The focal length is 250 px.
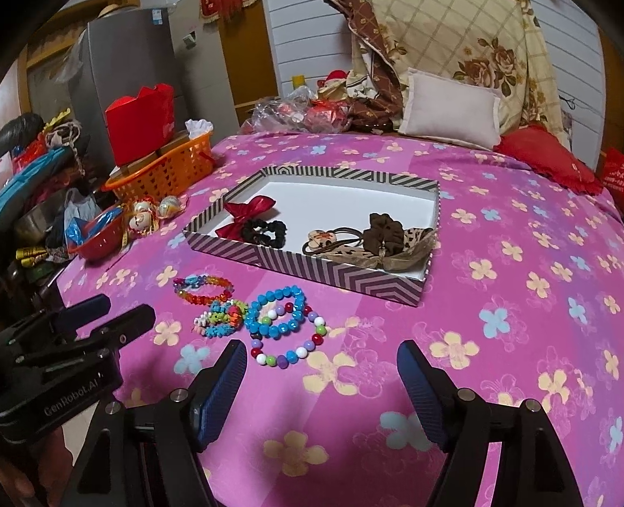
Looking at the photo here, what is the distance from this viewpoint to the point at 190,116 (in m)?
1.482

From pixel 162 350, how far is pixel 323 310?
7.16 inches

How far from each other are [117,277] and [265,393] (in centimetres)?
35.7

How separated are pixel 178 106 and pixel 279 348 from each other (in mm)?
1551

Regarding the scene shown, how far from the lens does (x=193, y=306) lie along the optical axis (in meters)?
0.266

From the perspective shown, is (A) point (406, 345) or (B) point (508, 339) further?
(B) point (508, 339)

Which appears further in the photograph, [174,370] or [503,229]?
[503,229]

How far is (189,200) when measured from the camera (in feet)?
1.640

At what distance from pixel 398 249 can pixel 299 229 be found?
15.0cm

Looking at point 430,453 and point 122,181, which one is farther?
point 122,181

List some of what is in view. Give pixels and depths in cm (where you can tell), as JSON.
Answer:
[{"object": "multicoloured bead bracelet", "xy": [289, 348]}, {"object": "rainbow bead bracelet", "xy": [202, 289]}, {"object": "striped tray", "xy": [299, 270], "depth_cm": 26.6}, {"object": "blue bead bracelet", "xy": [279, 311]}]

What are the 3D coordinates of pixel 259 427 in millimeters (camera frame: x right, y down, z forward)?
(-42, 132, 156)

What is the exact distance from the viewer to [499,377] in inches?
5.89

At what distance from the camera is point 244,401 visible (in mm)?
174

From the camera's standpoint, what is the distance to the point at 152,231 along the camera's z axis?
443 mm

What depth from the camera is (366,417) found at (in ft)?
0.502

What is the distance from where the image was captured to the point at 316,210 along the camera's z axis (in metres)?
0.383

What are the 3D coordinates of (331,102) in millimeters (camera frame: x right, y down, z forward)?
(79, -673, 961)
